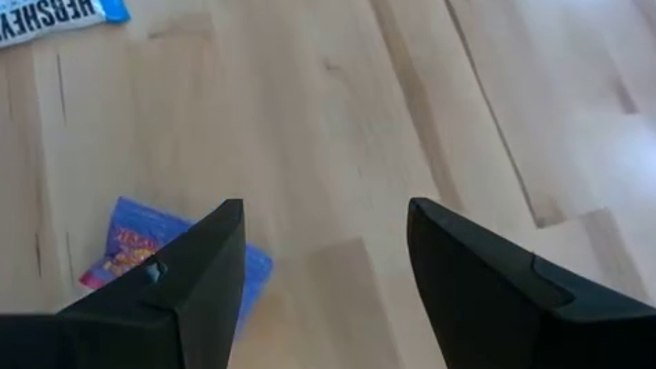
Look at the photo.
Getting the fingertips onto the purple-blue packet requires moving 7.6 centimeters left, 4.3 centimeters down and 7.1 centimeters forward.
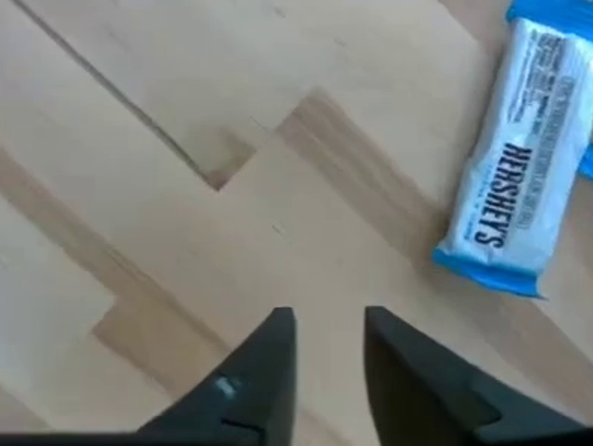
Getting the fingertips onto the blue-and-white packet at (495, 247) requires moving 4.9 centimeters right, 0.6 centimeters up and 3.9 centimeters forward.
